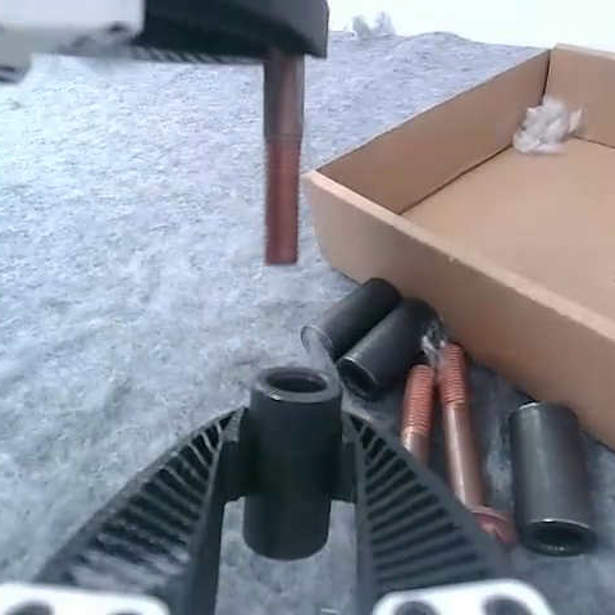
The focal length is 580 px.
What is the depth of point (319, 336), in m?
0.19
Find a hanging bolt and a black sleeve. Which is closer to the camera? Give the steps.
Hanging bolt: at (282, 168), depth ~ 13.1 cm
Black sleeve: at (288, 481), depth ~ 10.9 cm
Depths: 10.9 < 13.1
Closer to the camera: black sleeve
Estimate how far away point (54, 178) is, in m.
0.35
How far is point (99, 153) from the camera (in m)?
0.37
